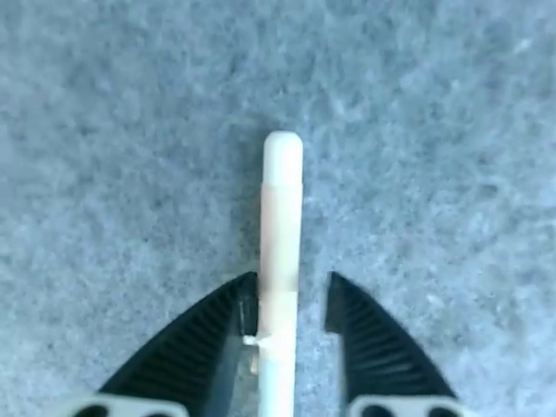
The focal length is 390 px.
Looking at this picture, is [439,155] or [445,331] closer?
[439,155]

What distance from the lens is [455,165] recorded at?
12.5cm

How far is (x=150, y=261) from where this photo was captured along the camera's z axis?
12.9 cm

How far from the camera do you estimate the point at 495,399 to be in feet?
0.53

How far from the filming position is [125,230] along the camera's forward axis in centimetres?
12.5

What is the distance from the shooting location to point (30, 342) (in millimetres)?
137

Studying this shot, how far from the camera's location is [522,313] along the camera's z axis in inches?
5.73

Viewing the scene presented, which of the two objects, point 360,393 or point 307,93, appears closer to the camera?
point 360,393

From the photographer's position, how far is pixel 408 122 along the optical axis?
0.392 ft

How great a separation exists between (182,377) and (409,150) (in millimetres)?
90

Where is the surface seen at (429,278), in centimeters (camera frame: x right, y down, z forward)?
(5.0, 2.4, 13.8)

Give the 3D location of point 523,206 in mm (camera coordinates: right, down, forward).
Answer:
(78, -1, 131)

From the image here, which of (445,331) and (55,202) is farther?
(445,331)

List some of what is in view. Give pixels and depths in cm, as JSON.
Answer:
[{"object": "white pen", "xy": [282, 235], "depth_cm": 11.5}]

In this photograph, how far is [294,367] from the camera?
147 mm

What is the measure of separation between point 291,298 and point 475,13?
0.10 meters

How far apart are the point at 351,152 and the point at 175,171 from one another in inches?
2.15

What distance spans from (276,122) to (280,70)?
1.5 centimetres
